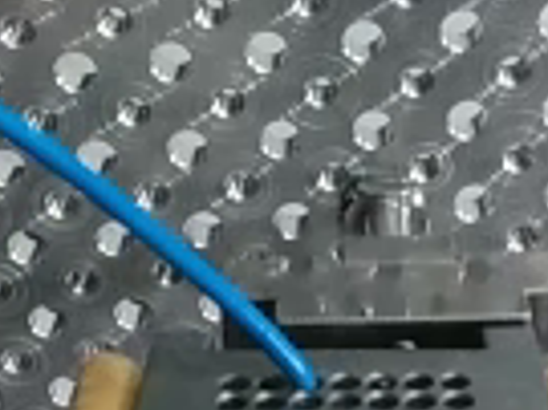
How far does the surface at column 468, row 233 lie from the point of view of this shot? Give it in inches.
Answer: Looks like 10.8in.
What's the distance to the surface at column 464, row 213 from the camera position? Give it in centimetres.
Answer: The depth is 27.1cm.
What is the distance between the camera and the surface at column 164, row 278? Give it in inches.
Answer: That's 11.1in.
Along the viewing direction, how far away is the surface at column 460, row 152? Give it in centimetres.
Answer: I'd estimate 26.3cm.
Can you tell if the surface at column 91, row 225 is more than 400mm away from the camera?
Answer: No
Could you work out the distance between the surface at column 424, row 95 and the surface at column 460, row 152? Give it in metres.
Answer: They're about 0.016m apart.
